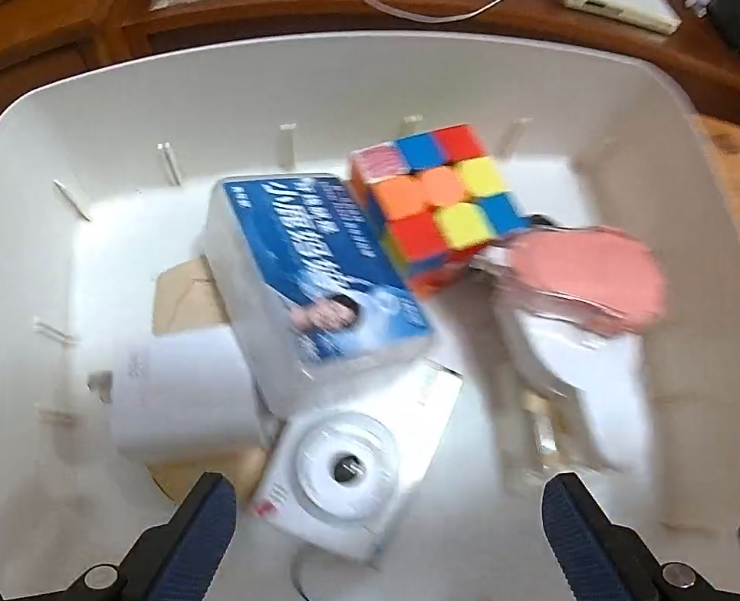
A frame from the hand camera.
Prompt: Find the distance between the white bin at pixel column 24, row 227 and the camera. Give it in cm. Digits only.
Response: 15.7

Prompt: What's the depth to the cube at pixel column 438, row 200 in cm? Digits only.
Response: 17.3

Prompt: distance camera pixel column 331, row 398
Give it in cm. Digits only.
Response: 17.7

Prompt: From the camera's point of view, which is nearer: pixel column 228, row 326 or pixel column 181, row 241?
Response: pixel column 228, row 326

